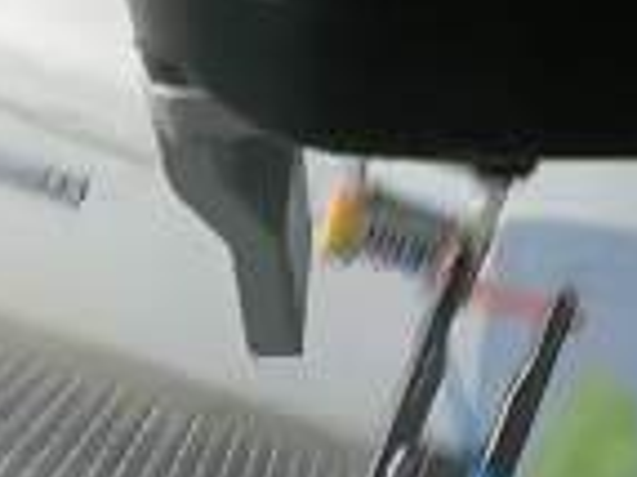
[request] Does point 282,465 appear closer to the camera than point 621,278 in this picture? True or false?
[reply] True
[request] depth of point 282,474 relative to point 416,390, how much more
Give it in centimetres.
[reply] 33.3 cm
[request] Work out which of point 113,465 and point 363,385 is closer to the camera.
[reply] Point 113,465
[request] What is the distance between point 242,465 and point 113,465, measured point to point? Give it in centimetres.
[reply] 7.2 cm
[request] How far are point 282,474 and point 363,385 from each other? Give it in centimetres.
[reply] 14.5 cm
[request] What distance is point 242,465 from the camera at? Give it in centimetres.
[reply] 62.7 cm
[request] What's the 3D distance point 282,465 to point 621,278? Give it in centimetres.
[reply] 54.5 cm
